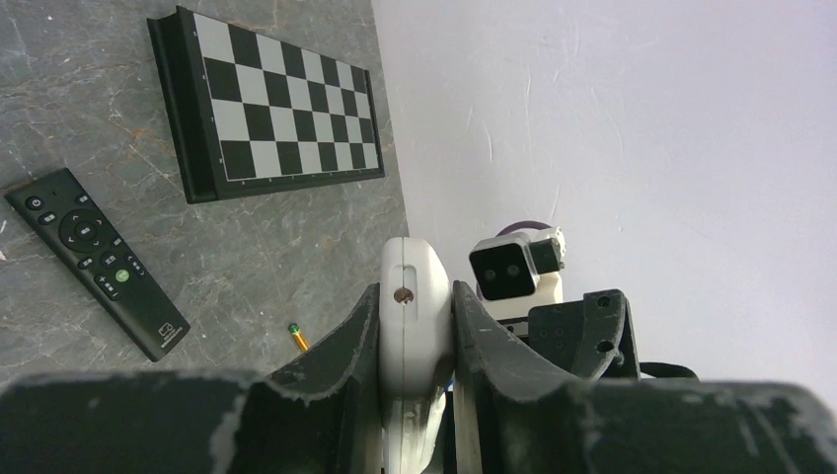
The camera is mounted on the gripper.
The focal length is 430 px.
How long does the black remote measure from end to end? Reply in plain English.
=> It's about 14.8 cm long.
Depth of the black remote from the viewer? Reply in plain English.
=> I'd say 27.6 cm.
